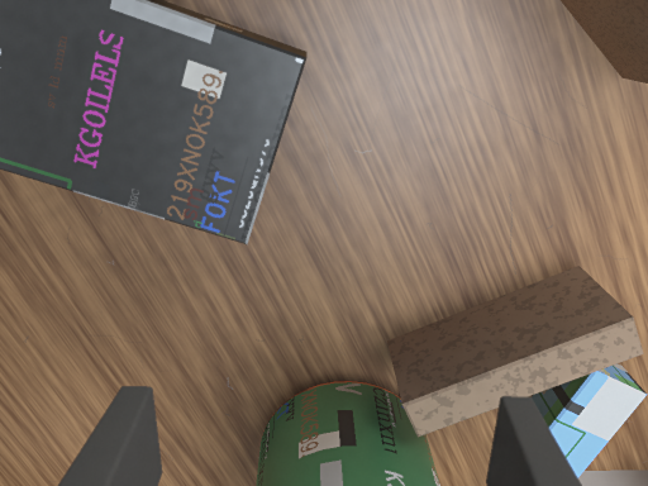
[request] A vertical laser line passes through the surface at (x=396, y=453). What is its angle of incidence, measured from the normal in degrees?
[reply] 90°
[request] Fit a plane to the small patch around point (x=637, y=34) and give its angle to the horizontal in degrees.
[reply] 90°
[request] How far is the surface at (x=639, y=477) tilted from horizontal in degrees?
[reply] 90°
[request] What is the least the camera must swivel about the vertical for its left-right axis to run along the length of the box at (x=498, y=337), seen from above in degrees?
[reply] 24°
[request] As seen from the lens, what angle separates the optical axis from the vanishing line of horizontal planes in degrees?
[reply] 69°
